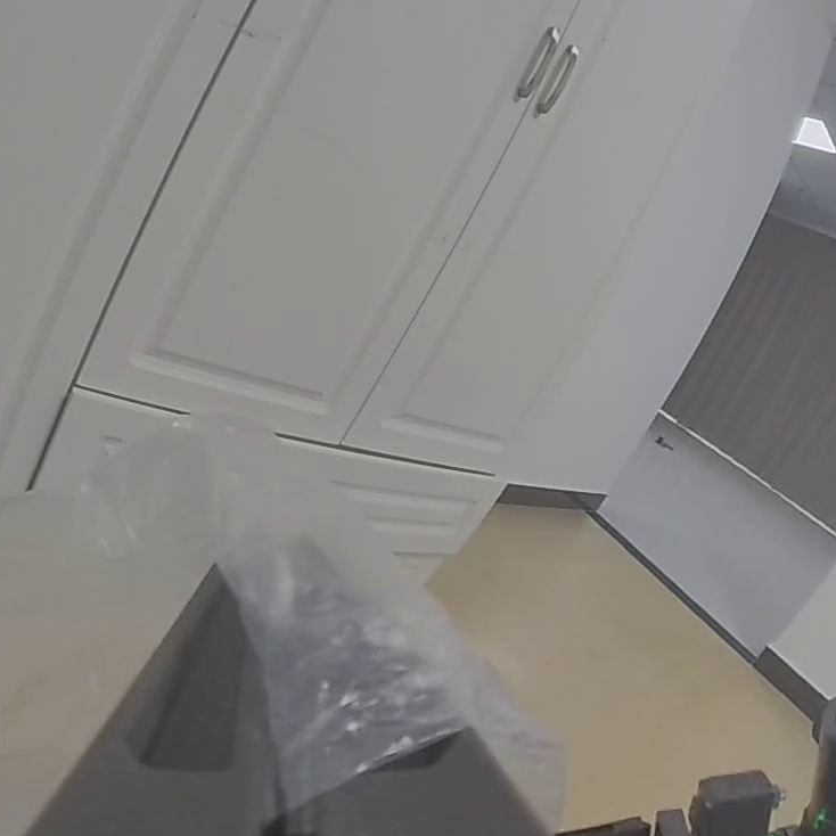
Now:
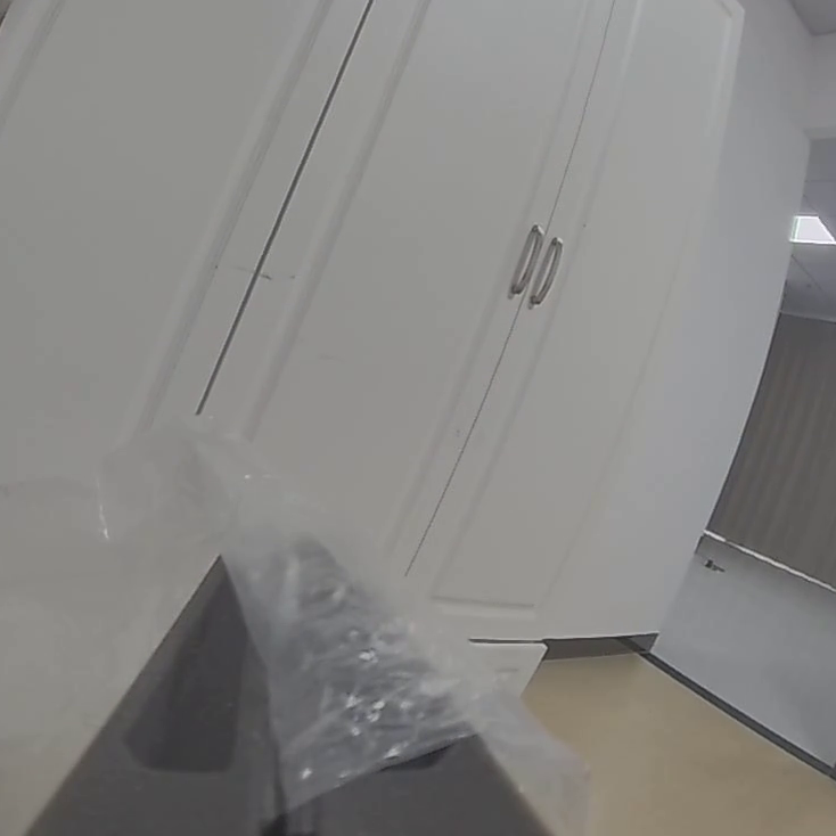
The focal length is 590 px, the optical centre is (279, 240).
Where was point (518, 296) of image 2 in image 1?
[524, 101]
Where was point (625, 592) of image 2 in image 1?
[583, 450]
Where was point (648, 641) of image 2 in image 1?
[596, 501]
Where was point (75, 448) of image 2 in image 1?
[26, 211]
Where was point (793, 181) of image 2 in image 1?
[808, 73]
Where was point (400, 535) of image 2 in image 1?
[371, 342]
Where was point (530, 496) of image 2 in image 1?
[509, 320]
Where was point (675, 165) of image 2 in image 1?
[704, 1]
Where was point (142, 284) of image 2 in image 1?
[109, 29]
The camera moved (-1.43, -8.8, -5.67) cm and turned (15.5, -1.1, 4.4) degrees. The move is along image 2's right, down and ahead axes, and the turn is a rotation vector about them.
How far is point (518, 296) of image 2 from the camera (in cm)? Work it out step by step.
In image 1: (524, 101)
Lens distortion: too large to triangulate
Depth ~ 82.5 cm
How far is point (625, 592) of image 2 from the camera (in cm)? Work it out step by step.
In image 1: (583, 450)
Lens distortion: too large to triangulate
Depth ~ 184.1 cm
